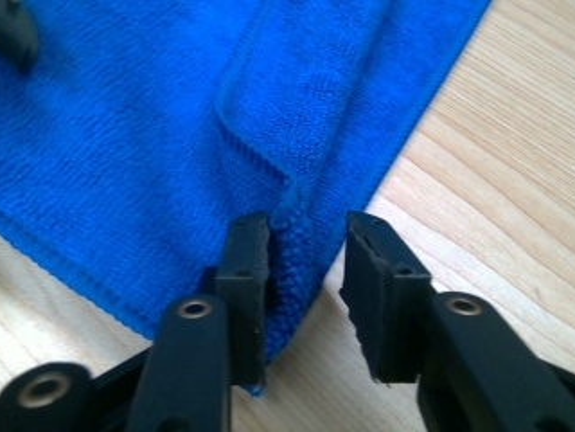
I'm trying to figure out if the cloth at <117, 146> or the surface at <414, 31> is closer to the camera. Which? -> Between the surface at <414, 31> and the cloth at <117, 146>, the nearer to the camera turns out to be the cloth at <117, 146>.
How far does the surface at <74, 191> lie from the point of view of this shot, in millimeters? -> The camera sees the surface at <74, 191> at a depth of 99 millimeters.
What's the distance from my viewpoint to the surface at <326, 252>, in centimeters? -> Seen from the camera, the surface at <326, 252> lies at a depth of 10.5 centimeters.
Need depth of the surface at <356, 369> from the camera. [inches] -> The range from the camera to the surface at <356, 369> is 4.3 inches.
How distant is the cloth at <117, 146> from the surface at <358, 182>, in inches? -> The actual distance between the surface at <358, 182> and the cloth at <117, 146> is close to 2.8 inches.
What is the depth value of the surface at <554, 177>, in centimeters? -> Along the camera's viewing axis, the surface at <554, 177> is 14.8 centimeters out.
